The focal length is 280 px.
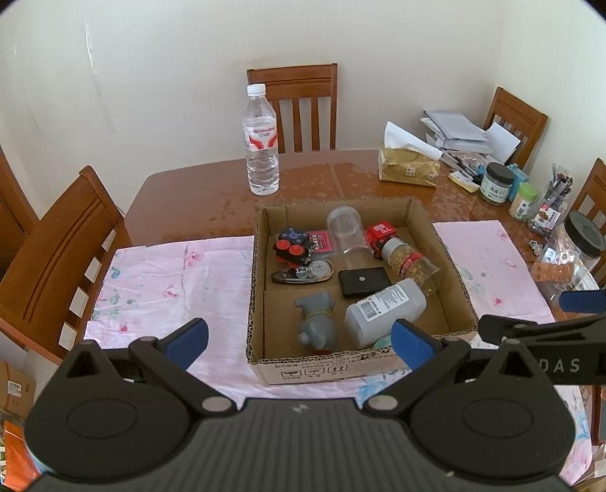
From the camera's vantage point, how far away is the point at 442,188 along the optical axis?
0.568m

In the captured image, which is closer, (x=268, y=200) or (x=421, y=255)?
(x=421, y=255)

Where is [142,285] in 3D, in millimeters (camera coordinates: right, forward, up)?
(-255, 408, -51)

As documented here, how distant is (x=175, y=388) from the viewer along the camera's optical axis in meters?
0.064

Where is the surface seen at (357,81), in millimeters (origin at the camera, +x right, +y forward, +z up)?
(269, 1104, 795)

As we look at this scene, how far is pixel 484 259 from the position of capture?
1.373 ft

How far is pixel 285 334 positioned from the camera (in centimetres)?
33.8

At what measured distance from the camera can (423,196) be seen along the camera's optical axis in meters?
0.545

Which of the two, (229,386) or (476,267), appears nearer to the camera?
(229,386)

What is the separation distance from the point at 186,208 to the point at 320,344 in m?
0.416

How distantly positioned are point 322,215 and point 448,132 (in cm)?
99.1

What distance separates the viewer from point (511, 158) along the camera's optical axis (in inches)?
40.47

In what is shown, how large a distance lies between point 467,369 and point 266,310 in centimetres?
30.1

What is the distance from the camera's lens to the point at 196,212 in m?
0.536

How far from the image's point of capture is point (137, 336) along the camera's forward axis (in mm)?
346

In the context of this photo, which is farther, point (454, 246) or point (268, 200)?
point (268, 200)

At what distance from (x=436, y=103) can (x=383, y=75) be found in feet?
1.112

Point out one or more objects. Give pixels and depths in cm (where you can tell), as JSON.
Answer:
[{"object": "tissue pack", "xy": [409, 168], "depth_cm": 54.7}, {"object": "barcode", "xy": [367, 310], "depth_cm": 28.5}, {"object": "clear cup", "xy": [347, 233]}, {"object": "black-and-red gadget", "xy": [292, 246], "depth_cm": 37.9}, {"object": "black case", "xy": [364, 281], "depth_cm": 37.1}, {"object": "cardboard box", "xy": [261, 265]}]
